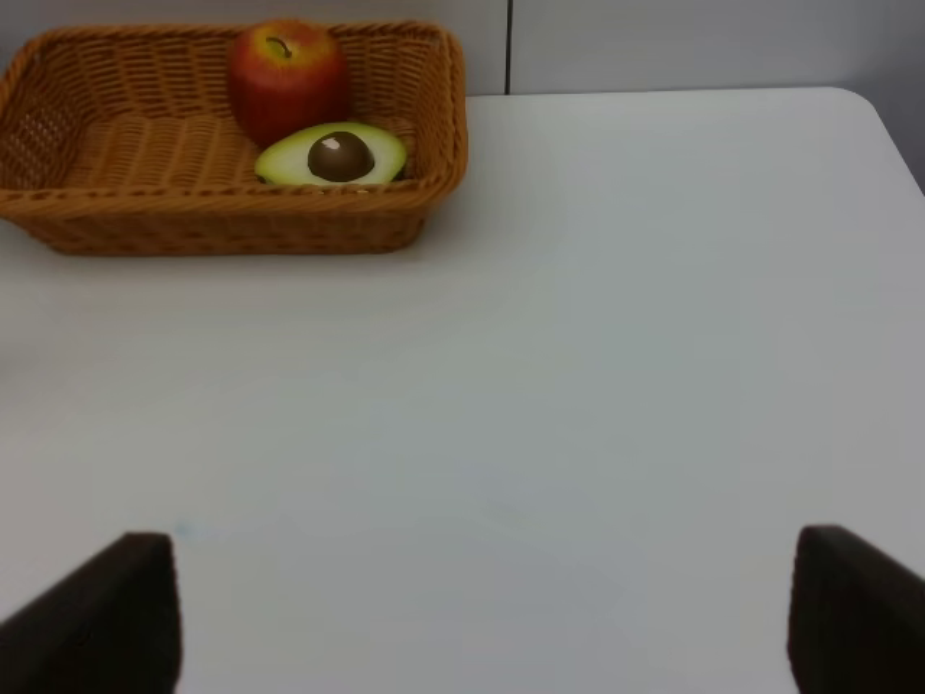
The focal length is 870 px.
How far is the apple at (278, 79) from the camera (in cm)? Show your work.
Actual span ≈ 7.7 cm
Opposite edges: (229, 97), (344, 57)
Span in the image = √((344 − 229)² + (97 − 57)²) = 122 px
Depth = focal length × actual span ÷ span in the image = 870 × 7.7 ÷ 122 = 54.9 cm
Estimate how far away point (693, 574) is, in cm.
40.2
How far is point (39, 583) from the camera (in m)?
0.406
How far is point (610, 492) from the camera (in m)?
0.432
